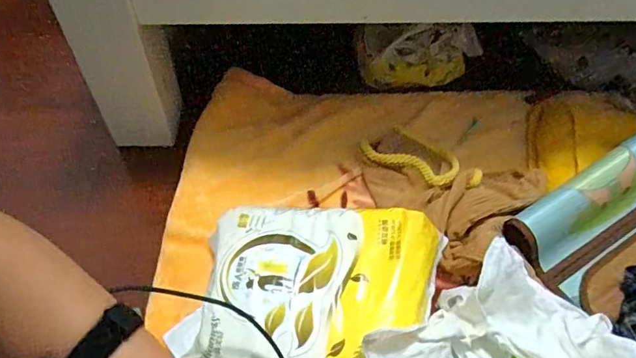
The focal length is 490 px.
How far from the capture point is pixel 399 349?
0.517 metres

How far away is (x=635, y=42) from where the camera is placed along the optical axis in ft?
3.333

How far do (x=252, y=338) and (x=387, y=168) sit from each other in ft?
1.285

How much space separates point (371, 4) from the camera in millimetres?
704

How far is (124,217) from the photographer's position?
0.881 metres

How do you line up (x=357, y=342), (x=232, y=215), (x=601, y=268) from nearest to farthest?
(x=357, y=342) → (x=232, y=215) → (x=601, y=268)

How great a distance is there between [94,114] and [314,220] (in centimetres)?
57.3

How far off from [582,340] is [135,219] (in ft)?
2.343

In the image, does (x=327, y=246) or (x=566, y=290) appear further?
(x=566, y=290)

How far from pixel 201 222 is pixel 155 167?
21.1 centimetres

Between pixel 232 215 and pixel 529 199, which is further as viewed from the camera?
pixel 529 199

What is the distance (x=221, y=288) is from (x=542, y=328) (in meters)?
0.401

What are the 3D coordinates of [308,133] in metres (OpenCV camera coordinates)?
(-0.019, -0.086, 0.923)

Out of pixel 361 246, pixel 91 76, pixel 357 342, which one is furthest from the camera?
pixel 91 76

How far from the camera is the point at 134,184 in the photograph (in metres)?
0.910

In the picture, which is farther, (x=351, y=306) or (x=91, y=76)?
(x=91, y=76)

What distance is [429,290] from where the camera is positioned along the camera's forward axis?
0.639 meters

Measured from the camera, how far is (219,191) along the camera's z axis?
83.3 centimetres

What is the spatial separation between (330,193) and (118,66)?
0.436 metres

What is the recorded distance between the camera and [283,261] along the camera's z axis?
1.958ft

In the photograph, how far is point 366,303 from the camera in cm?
55.3

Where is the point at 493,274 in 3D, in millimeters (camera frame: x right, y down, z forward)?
(218, 119, 632)

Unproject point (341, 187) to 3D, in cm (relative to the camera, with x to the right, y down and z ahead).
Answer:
(3.9, 1.5, 83.9)
